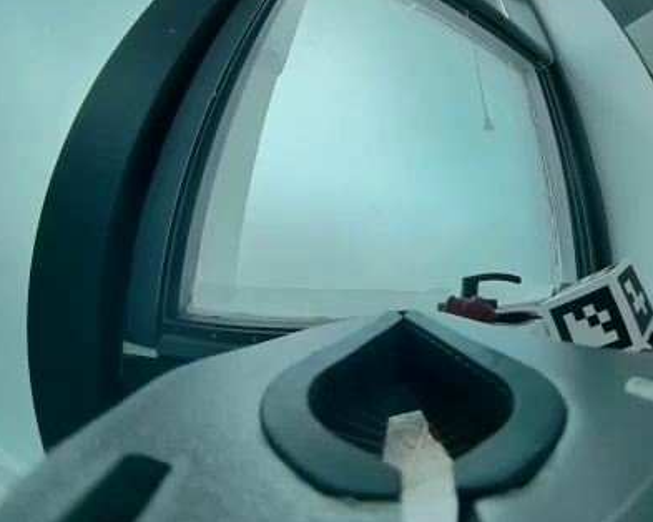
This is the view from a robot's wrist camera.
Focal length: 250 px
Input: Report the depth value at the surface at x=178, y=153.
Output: 221 mm
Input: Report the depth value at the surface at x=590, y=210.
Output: 413 mm
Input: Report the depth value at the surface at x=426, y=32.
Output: 405 mm
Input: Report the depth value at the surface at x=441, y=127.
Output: 400 mm
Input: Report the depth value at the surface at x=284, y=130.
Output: 331 mm
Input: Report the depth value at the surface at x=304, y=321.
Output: 329 mm
